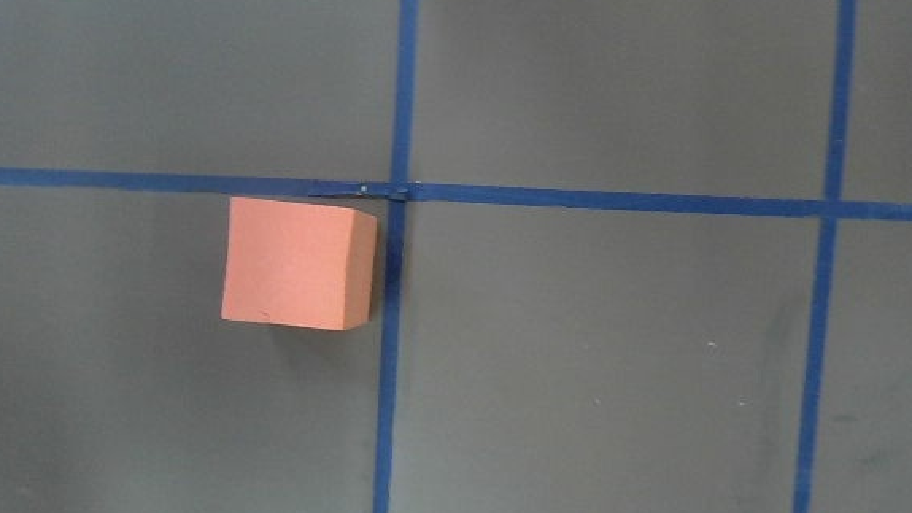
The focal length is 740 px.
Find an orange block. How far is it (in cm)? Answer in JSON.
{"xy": [299, 259], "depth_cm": 35.9}
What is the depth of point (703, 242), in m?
0.417
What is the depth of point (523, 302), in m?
0.420
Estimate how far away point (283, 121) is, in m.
0.414
